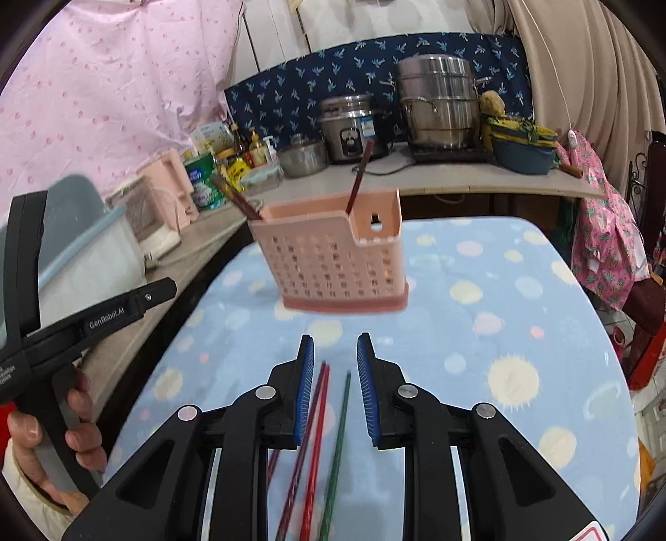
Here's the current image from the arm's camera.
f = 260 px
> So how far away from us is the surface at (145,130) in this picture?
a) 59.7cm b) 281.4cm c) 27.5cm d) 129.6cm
a
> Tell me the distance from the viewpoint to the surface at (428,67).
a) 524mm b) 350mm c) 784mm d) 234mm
a
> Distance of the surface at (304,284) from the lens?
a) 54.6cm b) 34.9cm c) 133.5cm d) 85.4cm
b
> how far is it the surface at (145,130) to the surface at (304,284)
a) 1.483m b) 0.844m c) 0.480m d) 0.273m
b
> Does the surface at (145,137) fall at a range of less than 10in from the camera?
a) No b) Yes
a
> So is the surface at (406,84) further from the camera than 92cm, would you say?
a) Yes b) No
b
